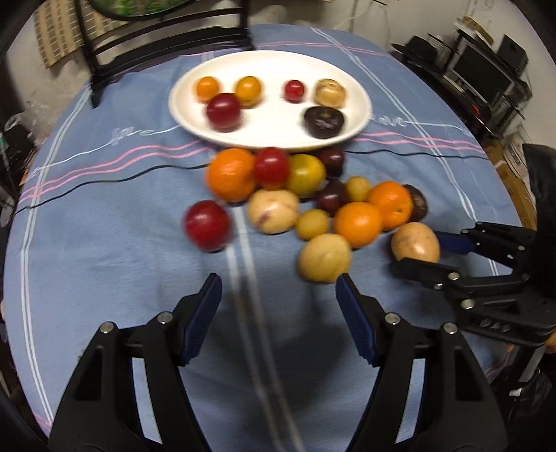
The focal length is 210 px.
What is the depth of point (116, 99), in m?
0.255
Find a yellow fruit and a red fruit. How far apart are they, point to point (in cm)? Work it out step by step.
Yellow fruit: pixel (313, 223), depth ≈ 16.4 cm
Red fruit: pixel (207, 225), depth ≈ 14.5 cm
Difference in the image plane ≈ 7.7 cm
Depth difference = 16.4 − 14.5 = 1.9 cm
Distance = √(difference in the image plane² + depth difference²) = √(7.7² + 1.9²) = 7.9 cm
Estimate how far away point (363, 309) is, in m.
0.082
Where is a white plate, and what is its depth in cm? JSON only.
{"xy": [275, 123], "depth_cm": 22.9}
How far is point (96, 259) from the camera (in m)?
0.146
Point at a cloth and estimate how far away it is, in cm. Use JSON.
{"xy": [278, 376], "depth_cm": 12.6}
